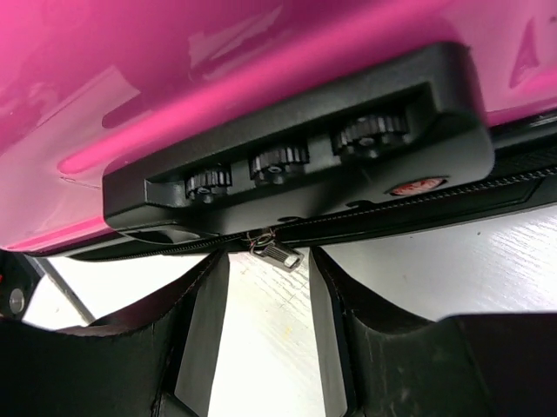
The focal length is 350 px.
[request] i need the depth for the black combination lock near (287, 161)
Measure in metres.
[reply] Somewhere near 0.065m.
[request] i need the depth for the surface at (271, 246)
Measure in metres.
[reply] Somewhere near 0.152m.
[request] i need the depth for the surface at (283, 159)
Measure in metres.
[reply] Somewhere near 0.065m.
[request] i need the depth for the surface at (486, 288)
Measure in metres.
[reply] Somewhere near 0.182m.
